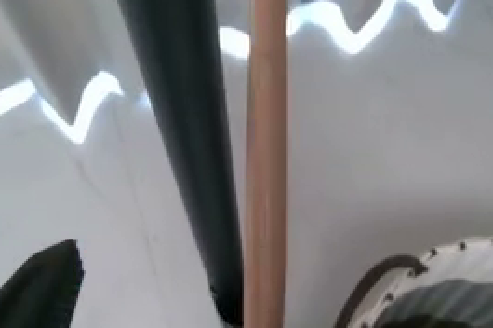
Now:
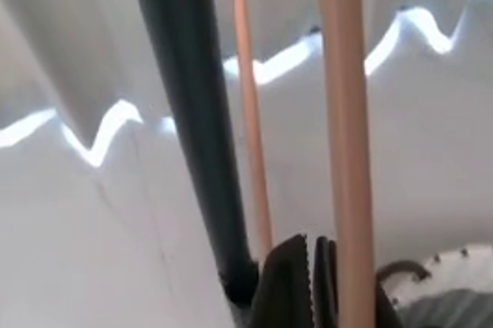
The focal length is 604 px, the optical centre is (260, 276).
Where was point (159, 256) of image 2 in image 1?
[142, 237]
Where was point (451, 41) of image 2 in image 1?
[447, 19]
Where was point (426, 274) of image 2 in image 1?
[423, 269]
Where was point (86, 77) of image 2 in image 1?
[67, 50]
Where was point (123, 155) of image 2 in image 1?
[105, 131]
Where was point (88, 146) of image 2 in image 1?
[69, 121]
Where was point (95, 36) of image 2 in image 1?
[75, 5]
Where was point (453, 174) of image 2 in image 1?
[445, 155]
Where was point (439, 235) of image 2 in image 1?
[431, 219]
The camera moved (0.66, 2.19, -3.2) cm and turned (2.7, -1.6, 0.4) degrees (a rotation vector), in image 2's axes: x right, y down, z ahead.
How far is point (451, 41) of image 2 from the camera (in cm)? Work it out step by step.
Same point in image 1: (447, 19)
Lens distortion: small
Corrected for the turn = (447, 19) rotated by (-2.7, 1.6, -0.4) degrees = (460, 49)
Disparity in x = 460 - 451 = 9 px, too small to triangulate
Depth by eye: about 130.2 cm
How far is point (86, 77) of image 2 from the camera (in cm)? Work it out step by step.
Same point in image 1: (67, 50)
Lens distortion: small
Corrected for the turn = (67, 50) rotated by (-2.7, 1.6, -0.4) degrees = (87, 85)
Disparity in y = 85 - 77 = 8 px, too small to triangulate
Depth by eye: about 110.3 cm
